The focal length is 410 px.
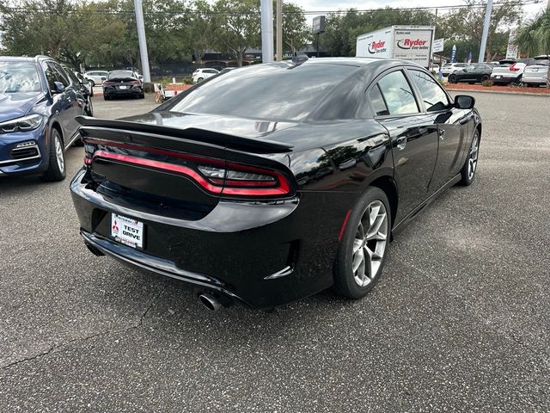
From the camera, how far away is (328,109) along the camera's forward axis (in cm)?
259

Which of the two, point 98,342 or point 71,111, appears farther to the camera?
point 71,111

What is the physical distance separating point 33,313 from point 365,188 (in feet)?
7.36

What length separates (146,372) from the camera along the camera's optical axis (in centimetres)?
213

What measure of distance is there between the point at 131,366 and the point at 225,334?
0.54 m

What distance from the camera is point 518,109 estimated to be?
1330cm

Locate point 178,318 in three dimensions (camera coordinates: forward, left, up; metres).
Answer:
(2.55, 0.60, -0.70)

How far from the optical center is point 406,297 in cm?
278

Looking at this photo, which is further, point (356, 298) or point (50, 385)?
point (356, 298)

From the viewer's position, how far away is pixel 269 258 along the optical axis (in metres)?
2.01

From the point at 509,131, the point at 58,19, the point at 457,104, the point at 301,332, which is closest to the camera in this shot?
the point at 301,332

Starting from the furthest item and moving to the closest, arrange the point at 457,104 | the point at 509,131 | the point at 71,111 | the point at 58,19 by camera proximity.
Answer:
the point at 58,19 → the point at 509,131 → the point at 71,111 → the point at 457,104

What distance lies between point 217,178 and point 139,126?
0.59 m

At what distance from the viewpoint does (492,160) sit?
6625 millimetres

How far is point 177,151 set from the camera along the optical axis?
6.73 feet

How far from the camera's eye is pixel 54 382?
2062 mm

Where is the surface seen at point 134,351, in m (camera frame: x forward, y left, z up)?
(2.28, 0.78, -0.81)

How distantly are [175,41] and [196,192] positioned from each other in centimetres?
5356

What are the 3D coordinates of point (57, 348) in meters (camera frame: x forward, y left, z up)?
(2.30, 1.22, -0.80)

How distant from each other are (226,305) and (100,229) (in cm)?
99

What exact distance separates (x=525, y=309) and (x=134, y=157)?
8.52ft

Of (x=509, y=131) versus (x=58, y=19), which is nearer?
(x=509, y=131)

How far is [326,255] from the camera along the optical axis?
2.27 m
